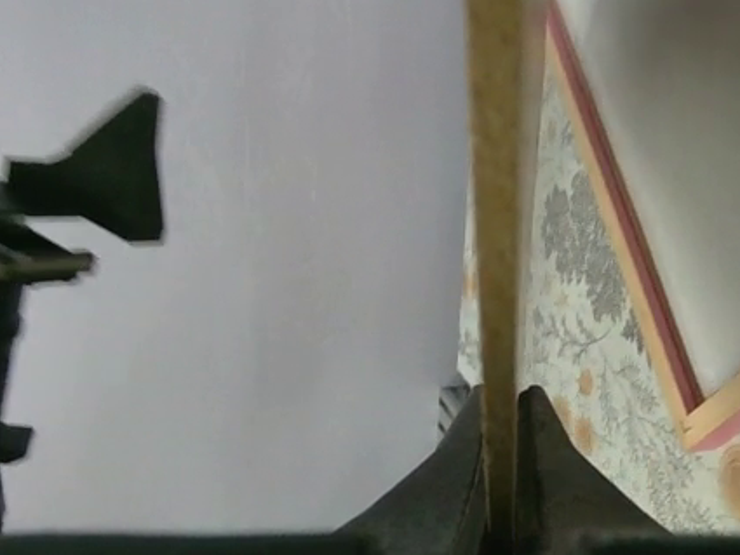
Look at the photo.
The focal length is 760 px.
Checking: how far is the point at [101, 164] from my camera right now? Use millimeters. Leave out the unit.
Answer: 418
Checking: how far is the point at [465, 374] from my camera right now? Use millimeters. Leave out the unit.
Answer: 802
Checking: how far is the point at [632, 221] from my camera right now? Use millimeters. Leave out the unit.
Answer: 437
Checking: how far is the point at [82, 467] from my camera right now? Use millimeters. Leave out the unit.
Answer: 813
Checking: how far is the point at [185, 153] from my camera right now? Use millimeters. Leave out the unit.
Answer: 761
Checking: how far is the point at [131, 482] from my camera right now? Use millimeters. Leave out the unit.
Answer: 827
